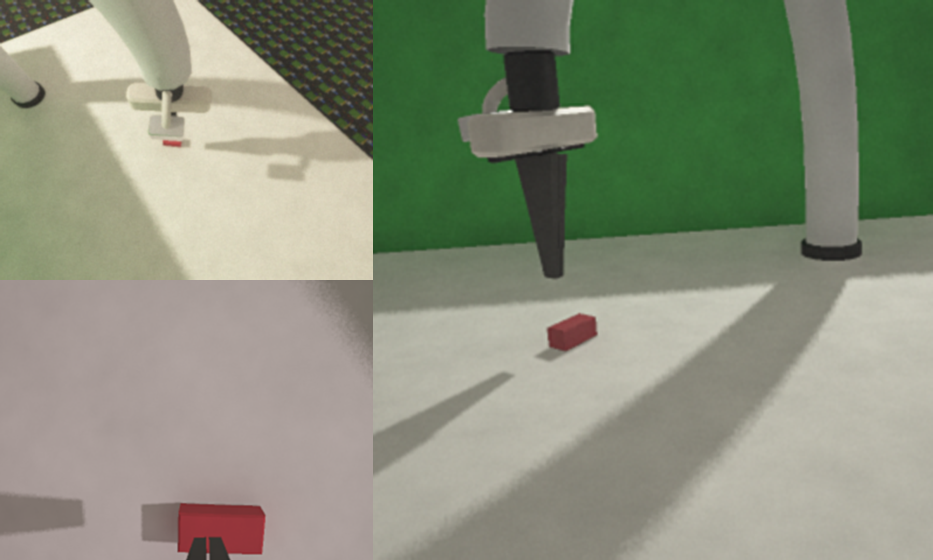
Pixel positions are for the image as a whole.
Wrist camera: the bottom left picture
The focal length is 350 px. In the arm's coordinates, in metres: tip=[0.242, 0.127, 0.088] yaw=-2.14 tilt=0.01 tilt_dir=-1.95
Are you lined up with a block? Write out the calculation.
Block: at (224, 522)
Where the gripper would land: (206, 518)
Error right in the image ≈ 0.010 m
Error up in the image ≈ -0.002 m
Image right, in the arm's axes = (cos(yaw), sin(yaw)) = (cos(-2.14), sin(-2.14)) = (-0.539, -0.842)
Image up, in the arm's axes = (-sin(yaw), cos(yaw)) = (0.842, -0.539)
Move = error right × image right + error up × image up = 0.010 × (-0.539, -0.842) + (-0.002) × (0.842, -0.539) = (-0.007, -0.007) m
New position = tip + move = (0.242, 0.127) + (-0.007, -0.007) = (0.235, 0.120) m
Length of the move = √((-0.007)² + (-0.007)²) = 0.010 m
Lined up (within 0.02 m)? 0.010 < 0.02, so yes
